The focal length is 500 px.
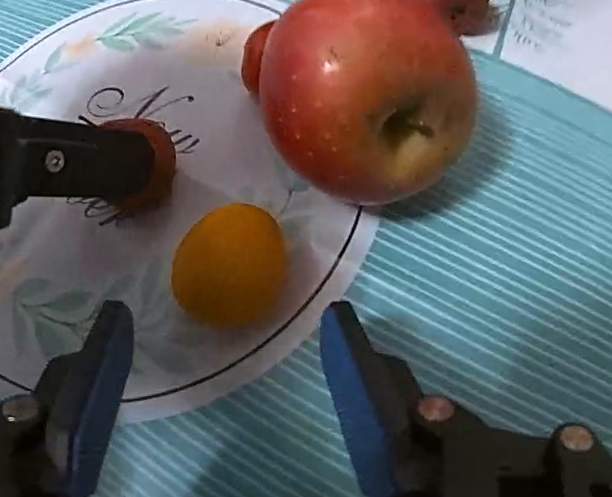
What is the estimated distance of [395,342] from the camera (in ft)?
0.477

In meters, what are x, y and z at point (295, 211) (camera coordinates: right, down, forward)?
(-0.004, -0.012, 0.164)

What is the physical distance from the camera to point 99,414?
3.30 inches

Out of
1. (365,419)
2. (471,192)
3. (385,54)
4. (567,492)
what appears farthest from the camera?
(471,192)

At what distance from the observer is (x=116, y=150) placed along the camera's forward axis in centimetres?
12.0

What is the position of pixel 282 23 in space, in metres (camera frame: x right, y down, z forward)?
(-0.005, -0.063, 0.130)

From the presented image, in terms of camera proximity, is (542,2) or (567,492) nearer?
(567,492)

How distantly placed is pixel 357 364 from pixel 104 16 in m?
0.212

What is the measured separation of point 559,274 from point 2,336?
19.1 cm

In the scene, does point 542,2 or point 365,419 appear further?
point 542,2

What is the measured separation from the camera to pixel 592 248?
0.500 feet

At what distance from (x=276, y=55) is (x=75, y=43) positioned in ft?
0.457

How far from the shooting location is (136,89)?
191mm

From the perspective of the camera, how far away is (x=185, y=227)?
0.163 metres

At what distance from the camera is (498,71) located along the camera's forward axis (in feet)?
0.606

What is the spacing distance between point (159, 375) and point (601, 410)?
0.139 m

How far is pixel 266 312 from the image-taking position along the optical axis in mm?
151

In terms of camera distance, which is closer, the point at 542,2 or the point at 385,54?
the point at 385,54

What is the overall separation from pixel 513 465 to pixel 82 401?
76 mm

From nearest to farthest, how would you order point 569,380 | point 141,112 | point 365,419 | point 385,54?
1. point 365,419
2. point 385,54
3. point 569,380
4. point 141,112

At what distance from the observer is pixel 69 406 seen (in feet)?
0.251

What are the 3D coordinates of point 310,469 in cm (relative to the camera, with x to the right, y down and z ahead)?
(0.3, 6.3, 13.1)

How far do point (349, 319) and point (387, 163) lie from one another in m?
0.043
